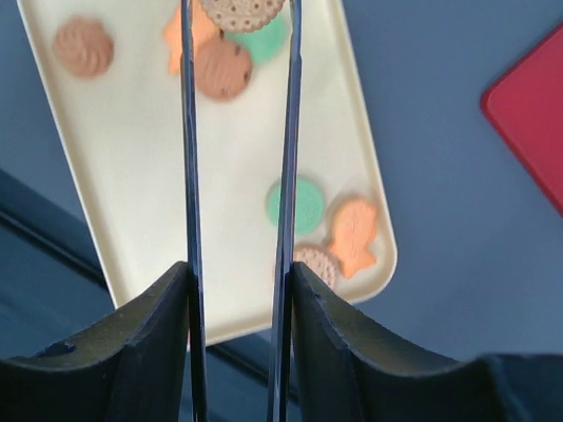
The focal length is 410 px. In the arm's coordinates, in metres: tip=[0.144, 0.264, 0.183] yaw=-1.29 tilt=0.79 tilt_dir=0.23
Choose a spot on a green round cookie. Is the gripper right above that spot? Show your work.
Green round cookie: pixel (310, 202)
Going straight down, the gripper lands at: (231, 219)
Error right in the picture ≈ 0.060 m
Error up in the picture ≈ 0.015 m
Picture right, in the arm's axes = (cos(yaw), sin(yaw)) = (cos(-1.29), sin(-1.29)) = (0.277, -0.961)
Picture up, in the arm's axes = (-sin(yaw), cos(yaw)) = (0.961, 0.277)
Move = error right × picture right + error up × picture up = 0.060 × (0.277, -0.961) + 0.015 × (0.961, 0.277) = (0.031, -0.054) m
New position = tip + move = (0.144, 0.264) + (0.031, -0.054) = (0.175, 0.210) m
Distance to move = √(0.031² + (-0.054)²) = 0.062 m
Lined up (within 0.02 m)? 0.062 ≥ 0.02, so no
